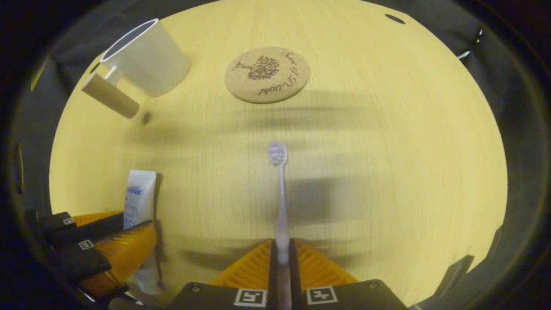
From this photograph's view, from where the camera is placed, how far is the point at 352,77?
0.599 feet

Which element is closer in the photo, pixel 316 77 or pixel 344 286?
pixel 344 286

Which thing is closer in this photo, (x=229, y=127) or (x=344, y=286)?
(x=344, y=286)

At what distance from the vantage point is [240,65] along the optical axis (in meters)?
0.19

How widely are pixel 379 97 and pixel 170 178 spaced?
0.829ft

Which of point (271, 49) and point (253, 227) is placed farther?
point (271, 49)

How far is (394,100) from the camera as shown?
0.17m

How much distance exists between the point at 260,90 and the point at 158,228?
0.20m

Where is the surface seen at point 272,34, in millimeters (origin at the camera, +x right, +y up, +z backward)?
(-5, 204, -211)

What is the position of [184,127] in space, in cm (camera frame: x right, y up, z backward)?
(-9.9, 3.5, -17.6)

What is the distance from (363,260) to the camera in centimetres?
13.1

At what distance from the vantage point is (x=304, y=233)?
0.14 meters

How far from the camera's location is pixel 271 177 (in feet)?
0.52

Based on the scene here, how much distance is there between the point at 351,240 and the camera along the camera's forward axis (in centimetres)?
13.8

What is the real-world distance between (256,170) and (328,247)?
10.5cm

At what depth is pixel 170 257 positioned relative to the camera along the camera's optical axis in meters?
0.14

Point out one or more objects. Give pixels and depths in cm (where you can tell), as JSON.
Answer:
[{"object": "cup", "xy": [145, 61]}, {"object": "toothpaste", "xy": [139, 198], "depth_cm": 13.3}, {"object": "toothbrush", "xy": [283, 230], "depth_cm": 14.1}, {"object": "coaster", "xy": [267, 75], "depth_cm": 18.4}]

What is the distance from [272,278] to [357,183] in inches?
4.63
